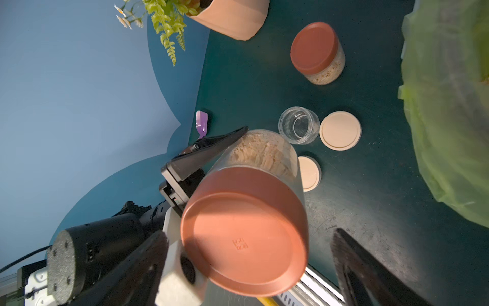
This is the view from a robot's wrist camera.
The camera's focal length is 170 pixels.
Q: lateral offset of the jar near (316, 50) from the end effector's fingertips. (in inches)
4.9 inches to the right
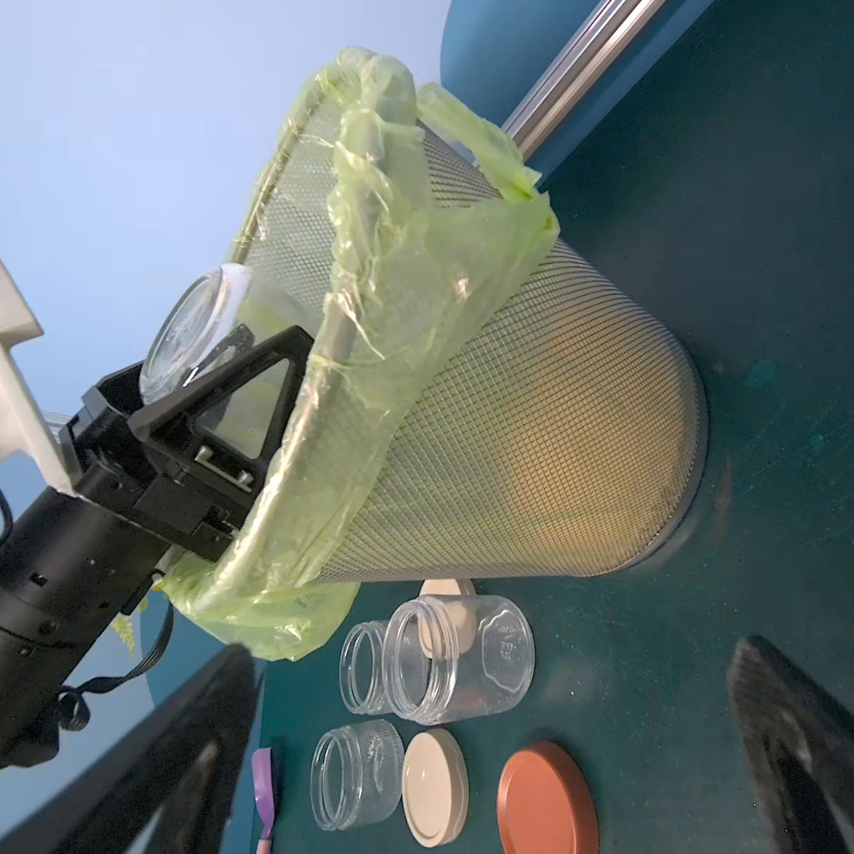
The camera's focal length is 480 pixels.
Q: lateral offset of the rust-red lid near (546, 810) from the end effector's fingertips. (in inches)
1.8 inches to the right
